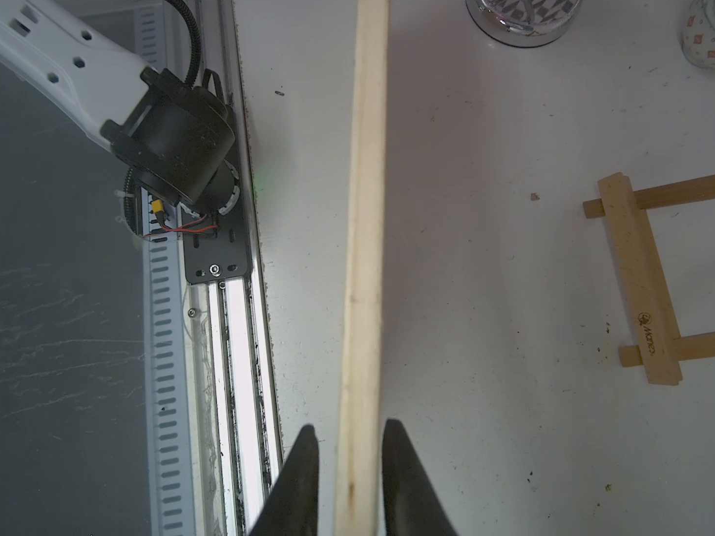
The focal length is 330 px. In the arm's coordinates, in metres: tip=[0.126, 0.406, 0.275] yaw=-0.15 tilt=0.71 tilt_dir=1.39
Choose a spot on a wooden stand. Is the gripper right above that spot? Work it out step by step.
Wooden stand: pixel (662, 347)
Where the gripper would land: (322, 439)
Offset right in the image: about 0.319 m
Offset up in the image: about 0.023 m
Image right, in the arm's axes = (cos(yaw), sin(yaw)) = (cos(-0.15), sin(-0.15)) = (0.989, -0.149)
Image up, in the arm's axes = (-sin(yaw), cos(yaw)) = (0.149, 0.989)
Move = offset right * image right + offset up * image up = 0.319 * (0.989, -0.149) + 0.023 * (0.149, 0.989) = (0.319, -0.025) m
Target = tip + move = (0.126, 0.406) + (0.319, -0.025) = (0.445, 0.381) m
Length of the move = sqrt(0.319^2 + (-0.025)^2) = 0.320 m
Lined up (within 0.02 m)? 0.320 >= 0.02, so no
